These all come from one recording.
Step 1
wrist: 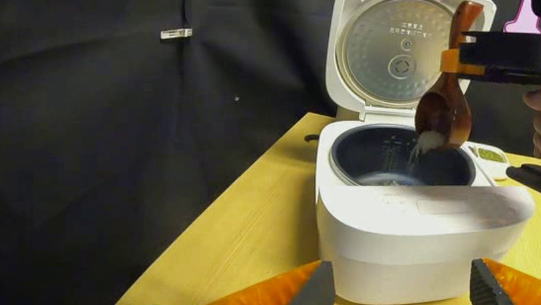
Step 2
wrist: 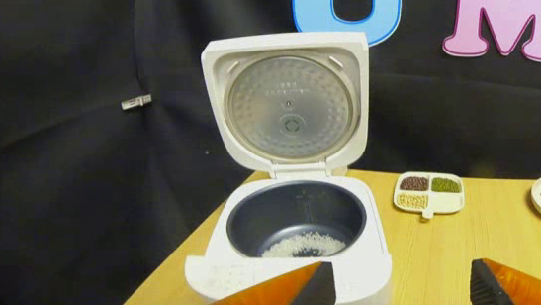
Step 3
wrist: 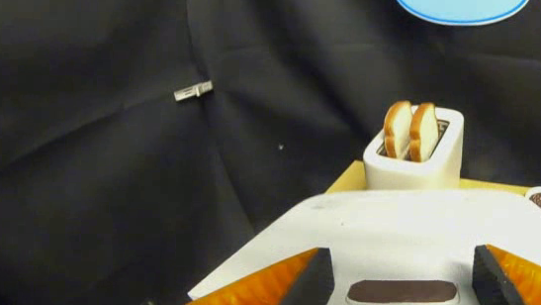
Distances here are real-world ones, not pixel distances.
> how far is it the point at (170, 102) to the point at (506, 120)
~0.769m
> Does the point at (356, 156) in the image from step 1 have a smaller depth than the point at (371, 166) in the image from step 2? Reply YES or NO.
YES
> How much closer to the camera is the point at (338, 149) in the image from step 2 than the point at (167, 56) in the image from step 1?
0.355m
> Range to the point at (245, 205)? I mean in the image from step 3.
~0.985m
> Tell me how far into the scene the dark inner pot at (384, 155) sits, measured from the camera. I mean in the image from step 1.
~0.494m
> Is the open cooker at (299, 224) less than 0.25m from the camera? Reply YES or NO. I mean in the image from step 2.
NO
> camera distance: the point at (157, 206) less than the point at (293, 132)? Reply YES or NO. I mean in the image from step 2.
NO
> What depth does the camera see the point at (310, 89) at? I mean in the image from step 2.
~0.435m
